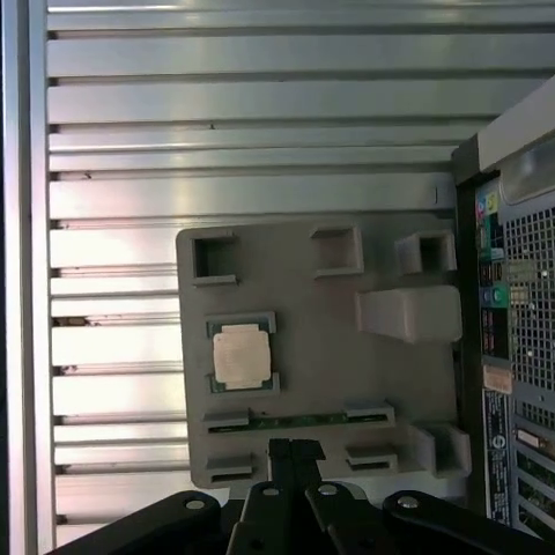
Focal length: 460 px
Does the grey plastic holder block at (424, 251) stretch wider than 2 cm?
Yes
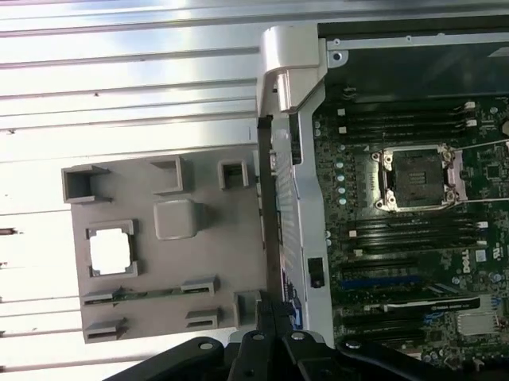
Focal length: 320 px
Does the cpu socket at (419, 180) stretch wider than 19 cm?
No
